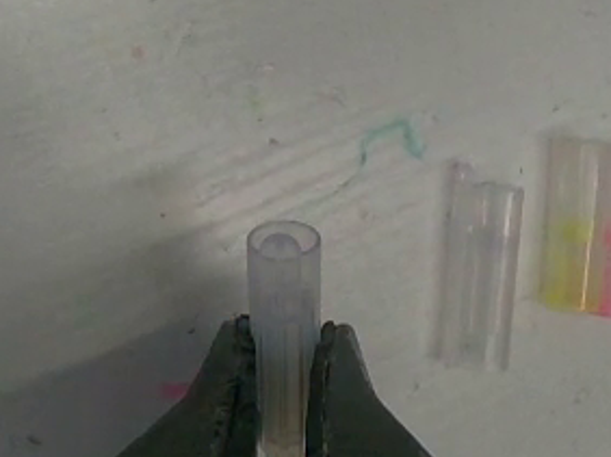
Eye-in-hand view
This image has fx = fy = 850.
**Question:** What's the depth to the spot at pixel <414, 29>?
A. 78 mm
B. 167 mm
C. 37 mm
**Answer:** B

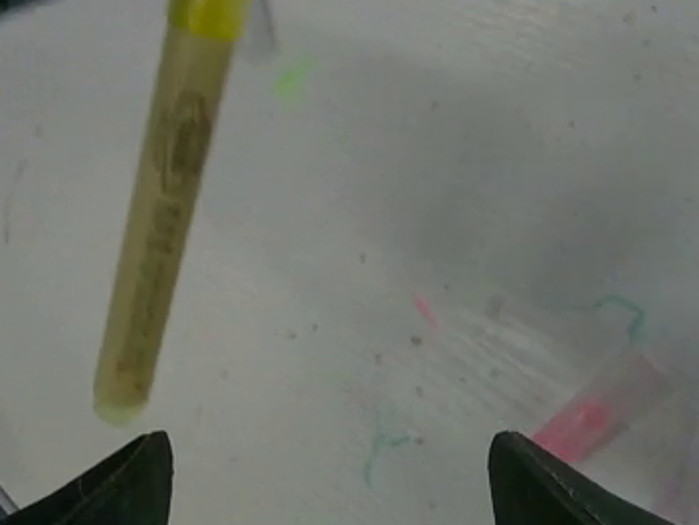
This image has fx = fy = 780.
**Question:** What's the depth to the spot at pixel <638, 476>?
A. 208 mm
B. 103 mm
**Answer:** A

